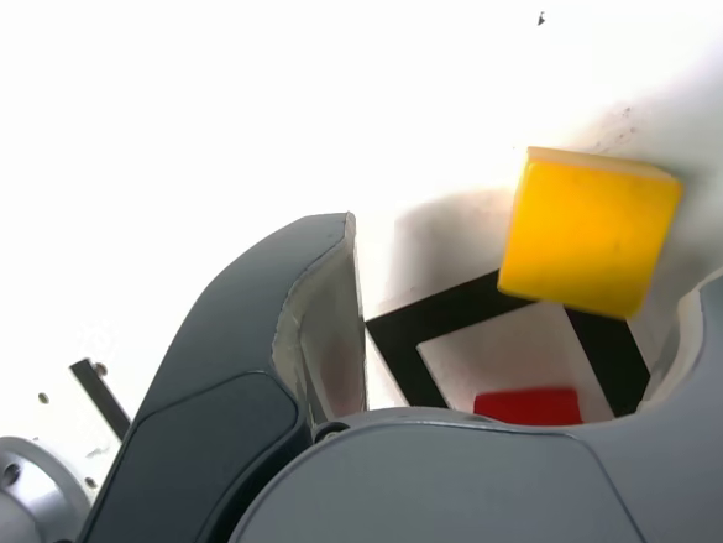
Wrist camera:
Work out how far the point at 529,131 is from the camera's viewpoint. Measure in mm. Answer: 169 mm.
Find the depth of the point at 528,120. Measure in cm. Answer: 16.8 cm.
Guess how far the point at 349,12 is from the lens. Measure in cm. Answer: 17.3 cm.
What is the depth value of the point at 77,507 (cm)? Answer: 32.5 cm.
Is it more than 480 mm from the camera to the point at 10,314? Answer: No.
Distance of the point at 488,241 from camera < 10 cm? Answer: No.
